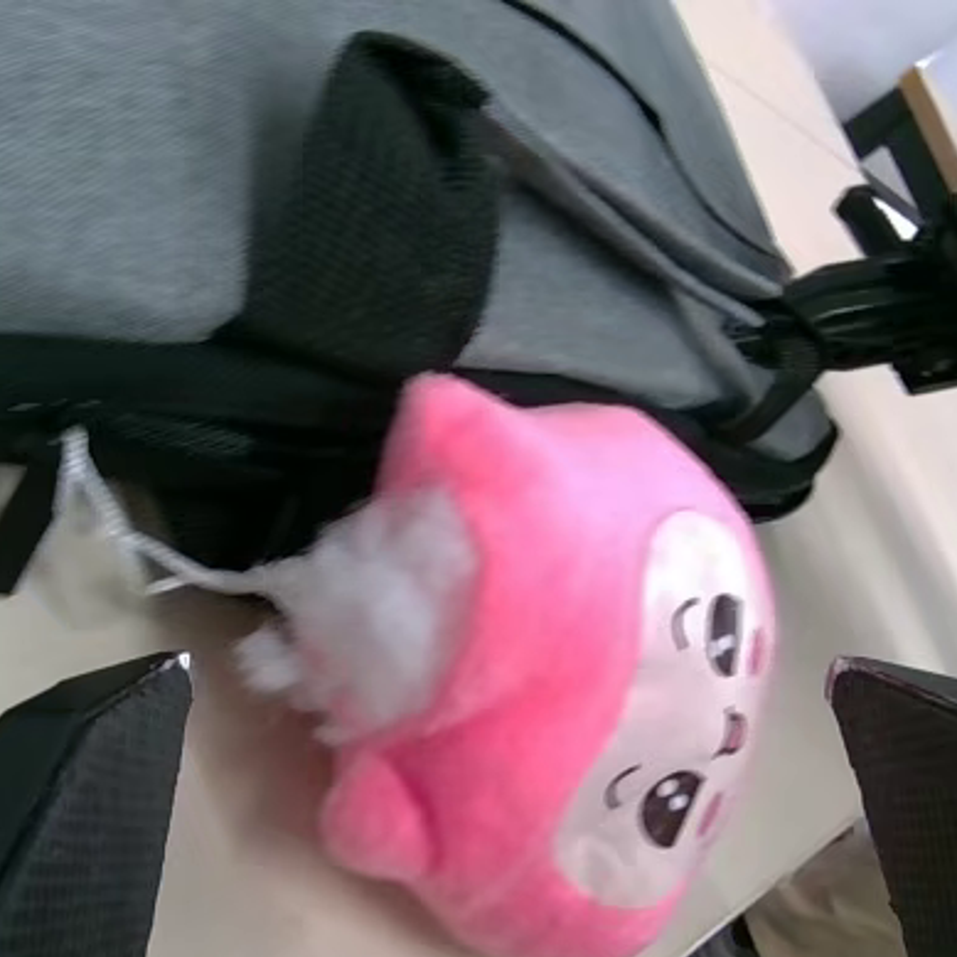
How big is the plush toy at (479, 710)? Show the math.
Actual size ≈ 9.1 cm
Edges: (373, 875), (660, 431)
Apparent size = sqrt((660 - 373)^2 + (875 - 431)^2) = 529 px
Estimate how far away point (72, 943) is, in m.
0.070
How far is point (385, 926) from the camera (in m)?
0.156
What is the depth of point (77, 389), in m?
0.133
